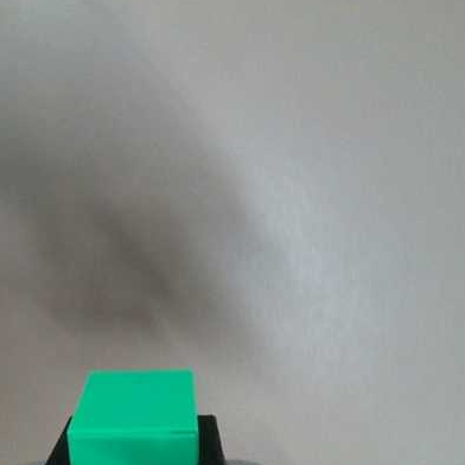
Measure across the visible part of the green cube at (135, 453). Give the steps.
Actual span ≈ 3.5 cm
Edge pixels: (69, 453), (198, 453)
Span in the image = 198 - 69 = 129 px
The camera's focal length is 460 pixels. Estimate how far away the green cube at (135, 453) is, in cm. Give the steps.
Depth = focal length * actual span / span in the image = 460 * 3.5 / 129 = 12.5 cm
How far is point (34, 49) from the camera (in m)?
0.23
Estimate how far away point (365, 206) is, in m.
0.23
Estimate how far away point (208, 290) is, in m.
0.24
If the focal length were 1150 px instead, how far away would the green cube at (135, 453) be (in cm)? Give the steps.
Depth = focal length * actual span / span in the image = 1150 * 3.5 / 129 = 31.2 cm
